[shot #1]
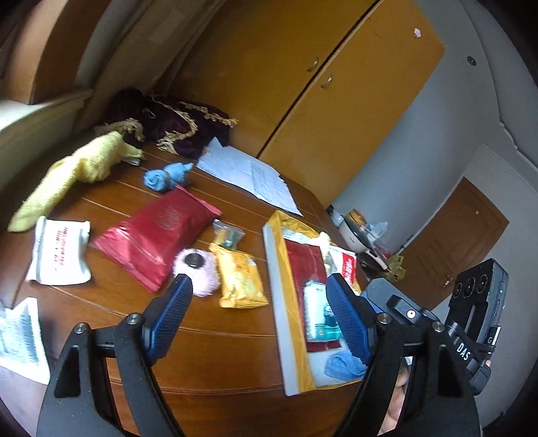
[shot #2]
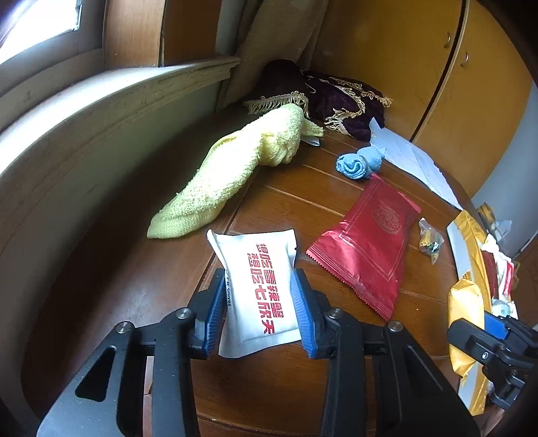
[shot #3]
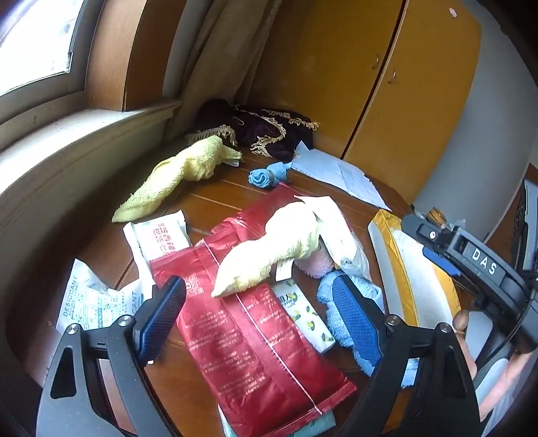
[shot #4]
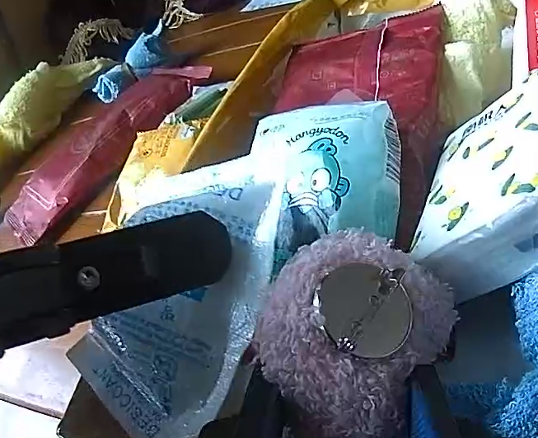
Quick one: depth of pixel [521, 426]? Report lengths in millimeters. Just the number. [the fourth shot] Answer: 93
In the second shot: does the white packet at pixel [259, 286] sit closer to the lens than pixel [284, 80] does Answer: yep
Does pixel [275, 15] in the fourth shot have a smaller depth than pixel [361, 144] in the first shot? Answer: yep
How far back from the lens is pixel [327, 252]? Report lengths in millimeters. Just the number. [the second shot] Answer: 151
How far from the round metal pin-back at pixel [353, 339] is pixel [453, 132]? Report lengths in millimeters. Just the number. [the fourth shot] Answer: 120
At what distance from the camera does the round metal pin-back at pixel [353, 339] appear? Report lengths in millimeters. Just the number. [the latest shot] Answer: 106
